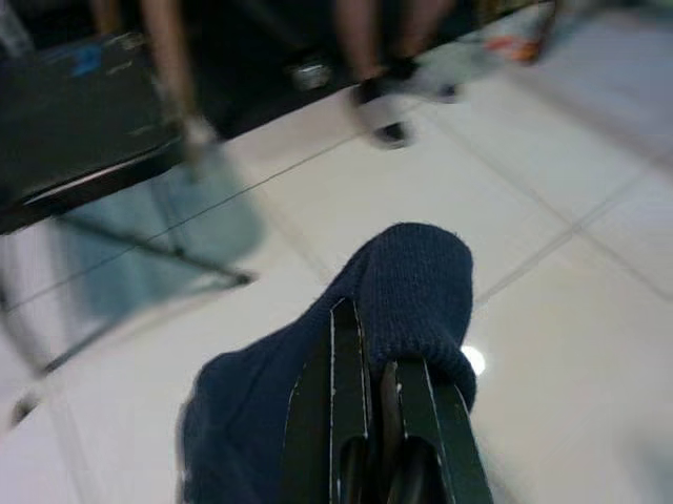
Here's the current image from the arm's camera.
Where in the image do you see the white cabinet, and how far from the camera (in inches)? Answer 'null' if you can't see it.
null
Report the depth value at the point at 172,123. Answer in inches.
It's about 25.1 inches away.
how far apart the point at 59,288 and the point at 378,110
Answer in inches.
Estimated: 34.0 inches.
